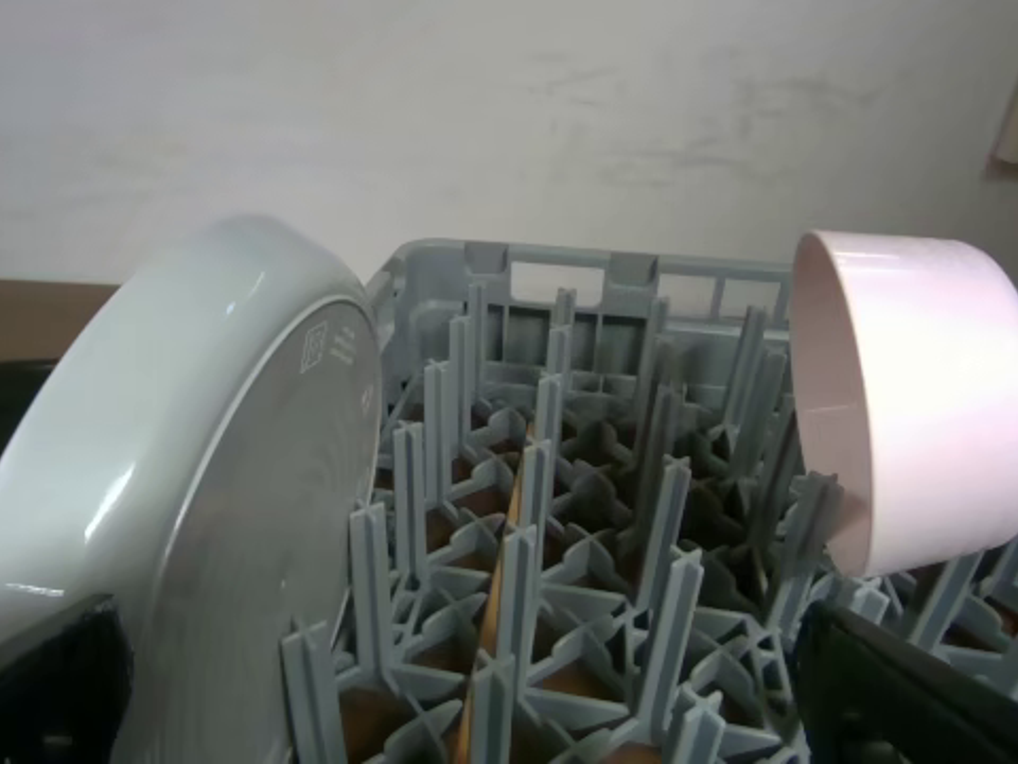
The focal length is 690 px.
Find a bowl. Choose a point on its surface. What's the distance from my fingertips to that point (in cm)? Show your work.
Where the fingertips would meet: pixel (450, 632), depth: about 9.5 cm
Bowl: pixel (923, 395), depth: about 18.8 cm
Forward = object depth - fingertip depth = 18.8 - 9.5 = 9.3 cm
Right of the fingertips: about 13.0 cm
Down from the fingertips: about -3.0 cm
Straight-line distance = sqrt(forward^2 + right^2 + down^2) = sqrt(9.3^2 + 13.0^2 + (-3.0)^2) = 16.3 cm
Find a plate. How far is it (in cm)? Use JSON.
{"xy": [183, 467], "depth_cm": 10.4}
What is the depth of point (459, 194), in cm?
58.9
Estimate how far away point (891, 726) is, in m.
0.07
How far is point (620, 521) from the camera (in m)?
0.35
